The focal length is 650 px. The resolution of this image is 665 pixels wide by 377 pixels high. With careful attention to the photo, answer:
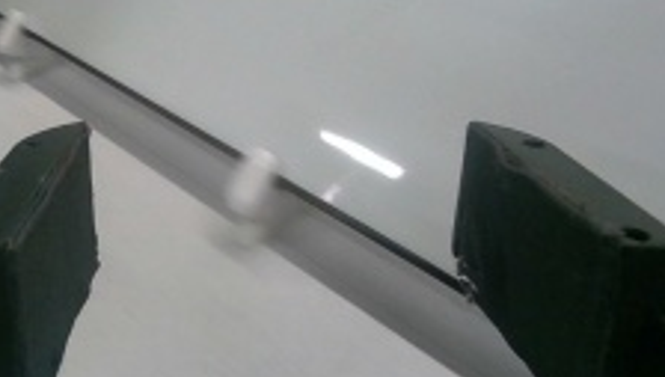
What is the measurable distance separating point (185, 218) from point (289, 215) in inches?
1.57

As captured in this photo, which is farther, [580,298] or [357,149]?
[357,149]

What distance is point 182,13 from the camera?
242 mm

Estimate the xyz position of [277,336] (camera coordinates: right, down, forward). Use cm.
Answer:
(-1.8, 4.6, 20.7)

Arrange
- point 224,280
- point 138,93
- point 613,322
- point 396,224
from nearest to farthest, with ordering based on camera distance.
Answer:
1. point 613,322
2. point 396,224
3. point 224,280
4. point 138,93

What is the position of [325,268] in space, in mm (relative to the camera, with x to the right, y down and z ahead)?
(-4, 27, 228)

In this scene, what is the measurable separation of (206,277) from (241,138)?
50 millimetres

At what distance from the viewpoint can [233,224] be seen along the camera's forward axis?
0.790ft

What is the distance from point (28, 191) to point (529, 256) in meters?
0.064

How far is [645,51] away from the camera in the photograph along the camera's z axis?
0.569 feet

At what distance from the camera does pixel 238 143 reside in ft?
0.741

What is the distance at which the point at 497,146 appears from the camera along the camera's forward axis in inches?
3.80

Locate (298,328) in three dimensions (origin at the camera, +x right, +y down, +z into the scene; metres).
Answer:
(-0.012, 0.044, 0.210)

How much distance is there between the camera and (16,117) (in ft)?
0.931

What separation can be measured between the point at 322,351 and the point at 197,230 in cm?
6.7

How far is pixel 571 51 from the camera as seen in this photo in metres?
0.181

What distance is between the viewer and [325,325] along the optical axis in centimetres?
21.1

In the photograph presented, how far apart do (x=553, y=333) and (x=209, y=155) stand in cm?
20.0

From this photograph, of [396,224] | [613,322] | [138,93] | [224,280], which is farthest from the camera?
[138,93]

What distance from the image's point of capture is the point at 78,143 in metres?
0.090

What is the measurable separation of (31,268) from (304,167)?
0.147m

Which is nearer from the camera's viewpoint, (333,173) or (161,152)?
(333,173)

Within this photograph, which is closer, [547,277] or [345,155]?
[547,277]
